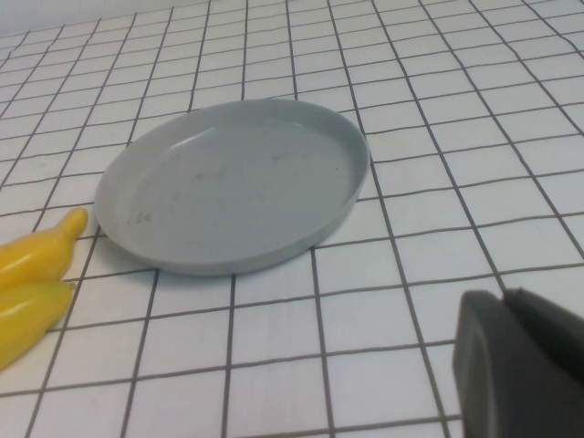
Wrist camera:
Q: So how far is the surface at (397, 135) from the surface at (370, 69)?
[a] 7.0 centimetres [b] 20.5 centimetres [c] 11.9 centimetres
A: [c] 11.9 centimetres
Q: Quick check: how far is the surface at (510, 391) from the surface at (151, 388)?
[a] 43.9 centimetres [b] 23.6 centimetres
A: [b] 23.6 centimetres
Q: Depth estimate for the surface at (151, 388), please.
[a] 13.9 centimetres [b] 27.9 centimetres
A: [b] 27.9 centimetres
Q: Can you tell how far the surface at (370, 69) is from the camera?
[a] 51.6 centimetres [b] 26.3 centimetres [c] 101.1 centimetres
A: [a] 51.6 centimetres
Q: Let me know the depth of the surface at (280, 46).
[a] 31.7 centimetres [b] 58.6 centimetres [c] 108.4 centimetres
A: [b] 58.6 centimetres
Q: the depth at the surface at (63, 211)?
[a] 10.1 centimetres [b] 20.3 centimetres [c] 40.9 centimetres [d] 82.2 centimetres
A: [c] 40.9 centimetres
